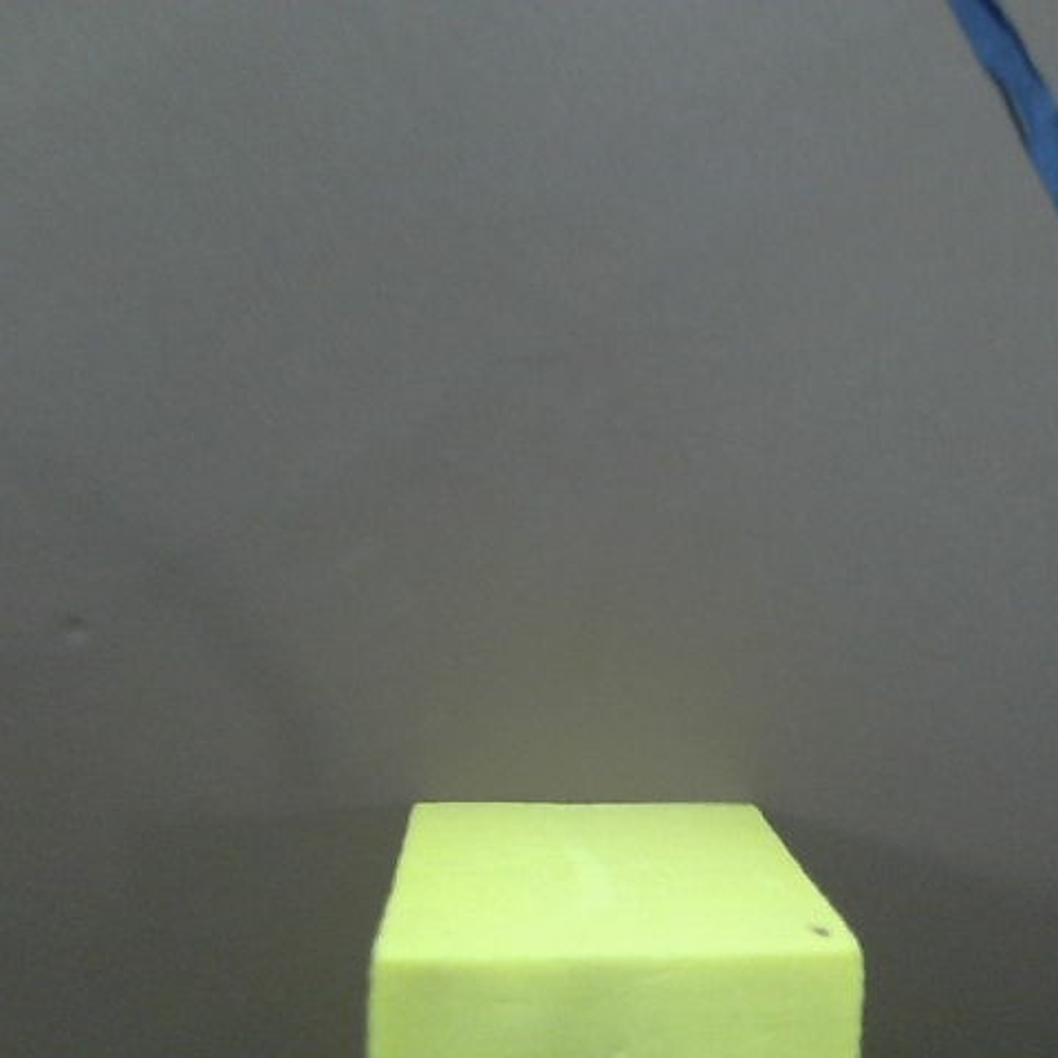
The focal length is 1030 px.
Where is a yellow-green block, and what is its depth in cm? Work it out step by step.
Pixel: (556, 931)
Edges: (382, 930), (847, 930)
Span in the image = 847 - 382 = 465 px
Real span ≈ 5.8 cm
Depth = focal length * real span / span in the image = 1030 * 5.8 / 465 = 12.8 cm
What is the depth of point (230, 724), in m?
0.179
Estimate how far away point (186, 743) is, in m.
0.178
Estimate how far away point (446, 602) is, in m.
0.182
